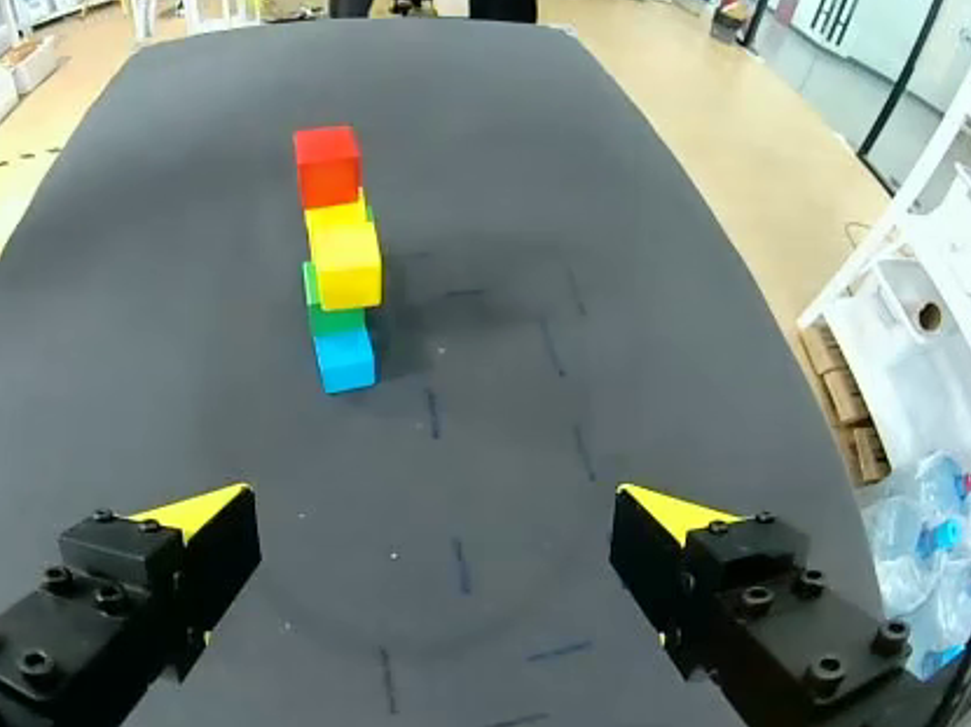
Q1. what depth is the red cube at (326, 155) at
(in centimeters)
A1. About 22.7 centimeters.

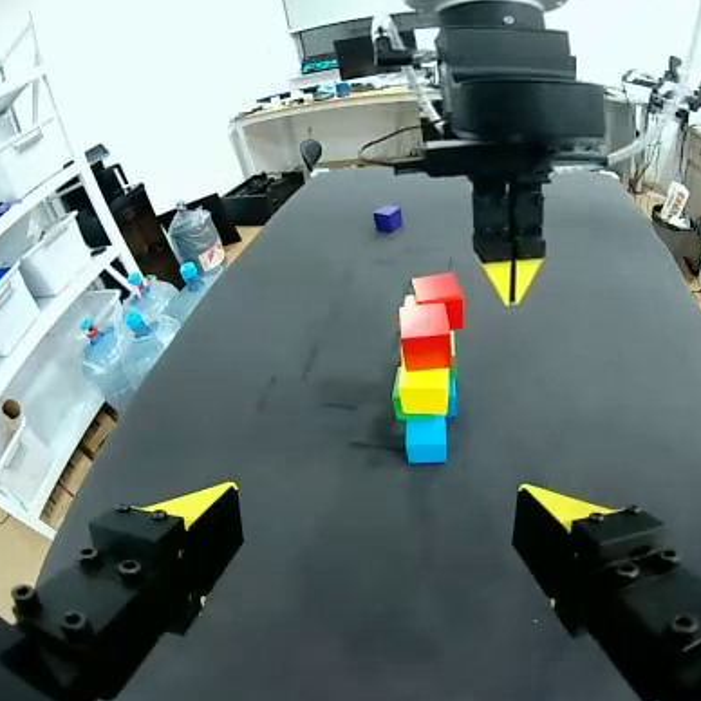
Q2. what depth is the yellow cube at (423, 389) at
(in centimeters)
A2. About 24.0 centimeters.

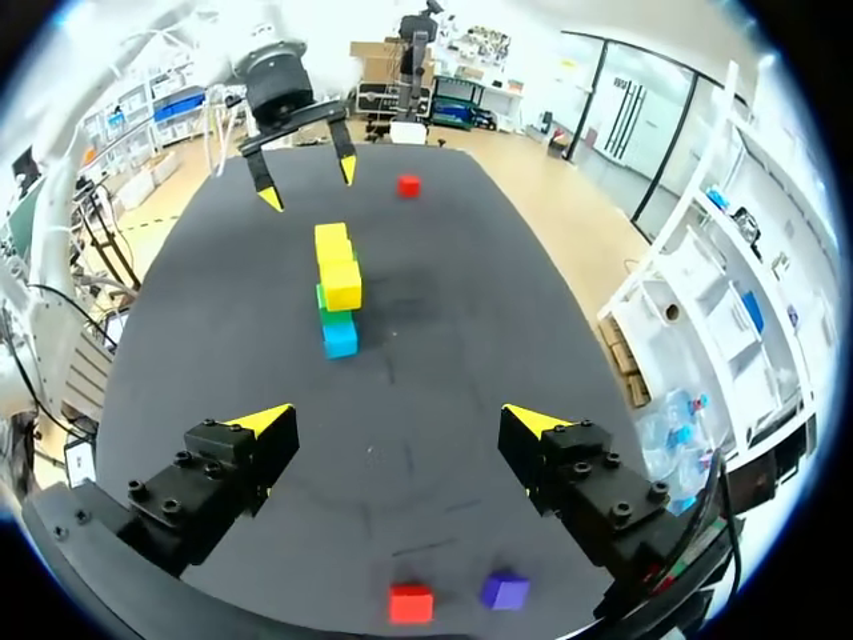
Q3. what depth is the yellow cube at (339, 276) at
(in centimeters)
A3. About 23.0 centimeters.

